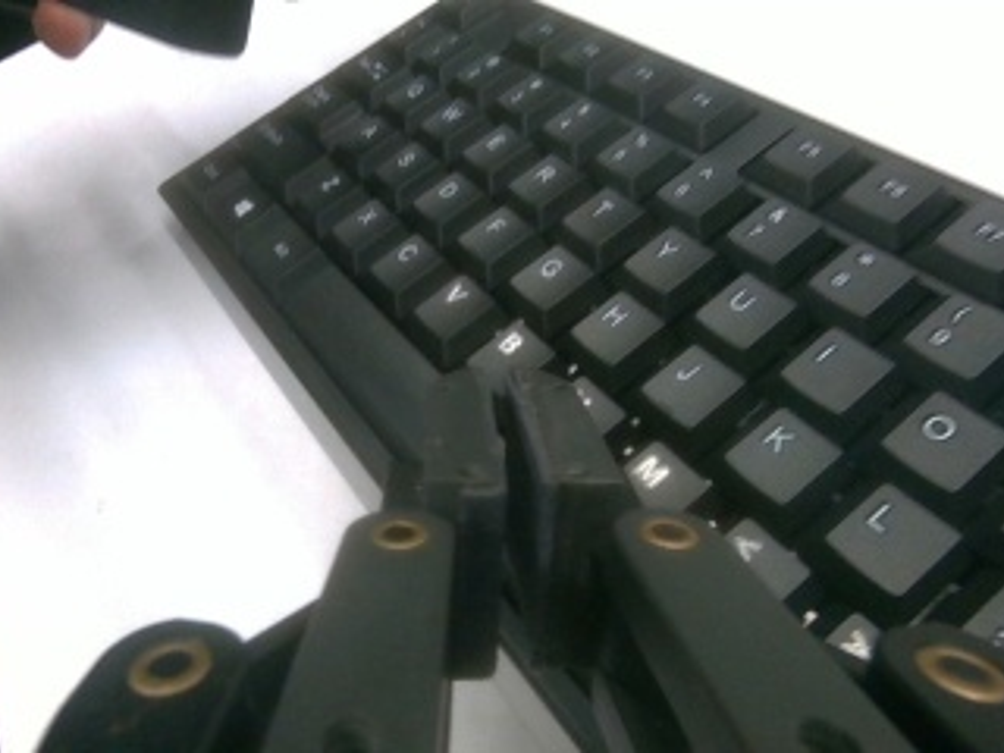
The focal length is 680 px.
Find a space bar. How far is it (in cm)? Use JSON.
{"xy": [384, 374], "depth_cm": 14.3}
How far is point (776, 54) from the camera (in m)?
0.20
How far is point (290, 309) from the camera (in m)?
0.16
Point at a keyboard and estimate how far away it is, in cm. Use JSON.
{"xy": [522, 199], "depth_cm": 15.9}
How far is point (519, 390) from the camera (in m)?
0.09
